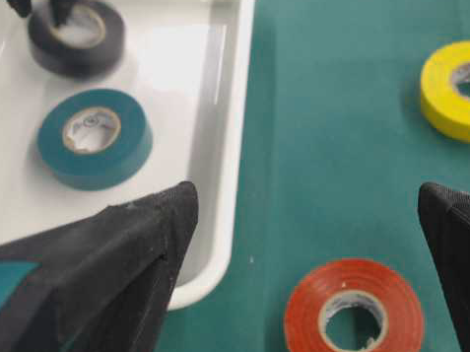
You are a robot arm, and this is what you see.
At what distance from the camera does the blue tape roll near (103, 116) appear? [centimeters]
42.5 cm
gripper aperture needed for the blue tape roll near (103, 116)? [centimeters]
6.9 cm
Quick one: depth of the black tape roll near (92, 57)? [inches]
17.7 in
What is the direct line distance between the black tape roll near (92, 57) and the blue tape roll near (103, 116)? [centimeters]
5.4 cm
